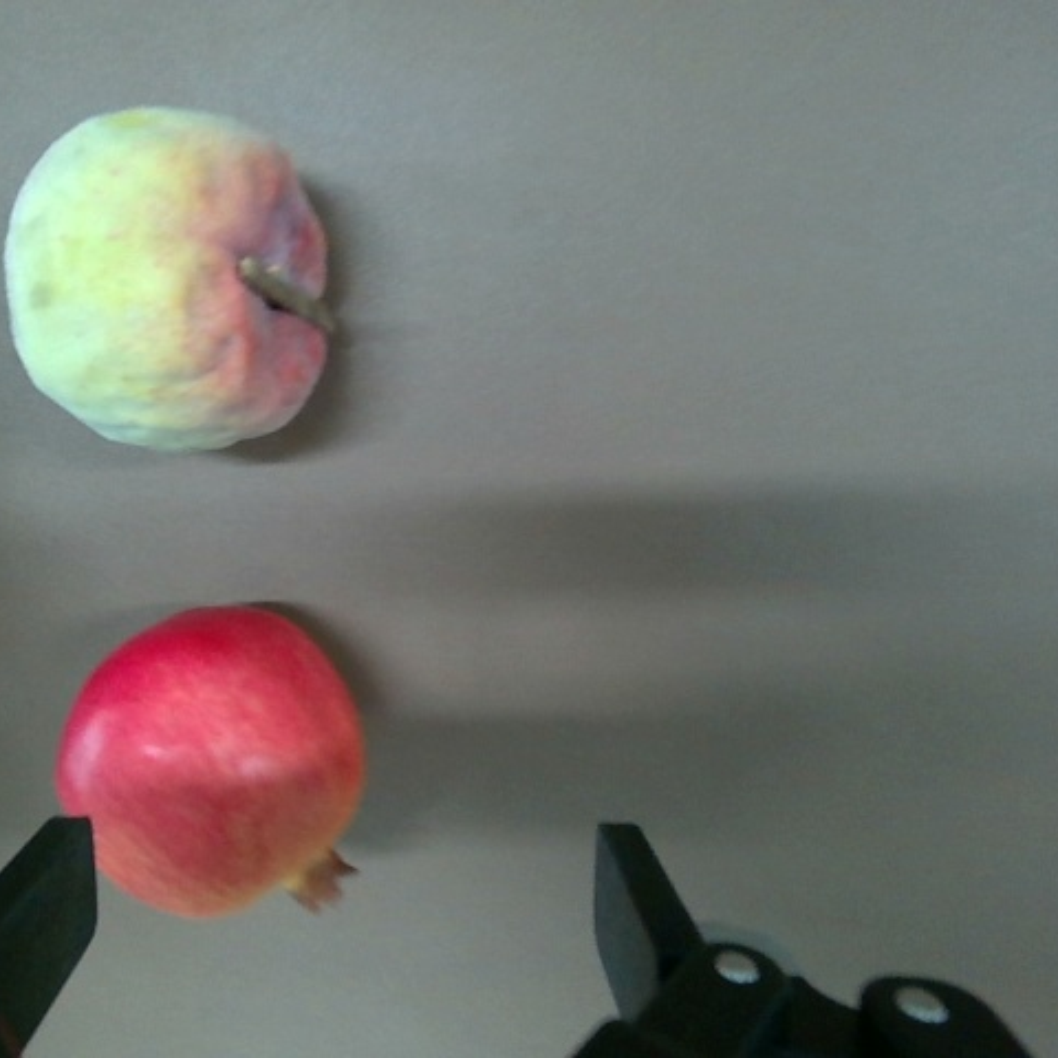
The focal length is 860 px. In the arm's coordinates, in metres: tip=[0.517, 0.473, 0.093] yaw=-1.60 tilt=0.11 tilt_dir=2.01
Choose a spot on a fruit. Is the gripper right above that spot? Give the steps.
Fruit: pixel (166, 236)
Going straight down, the gripper lands at: (401, 673)
Gap right in the picture ~ -0.040 m
Gap up in the picture ~ 0.118 m
Picture right, in the arm's axes = (cos(yaw), sin(yaw)) = (cos(-1.60), sin(-1.60)) = (-0.029, -1.000)
Picture up, in the arm's axes = (-sin(yaw), cos(yaw)) = (1.000, -0.029)
Move = gap right * picture right + gap up * picture up = -0.040 * (-0.029, -1.000) + 0.118 * (1.000, -0.029) = (0.119, 0.037) m
Goal = tip + move = (0.517, 0.473) + (0.119, 0.037) = (0.636, 0.510) m
Length of the move = sqrt(0.119**2 + 0.037**2) = 0.125 m
Lined up (within 0.02 m)? 0.125 >= 0.02, so no
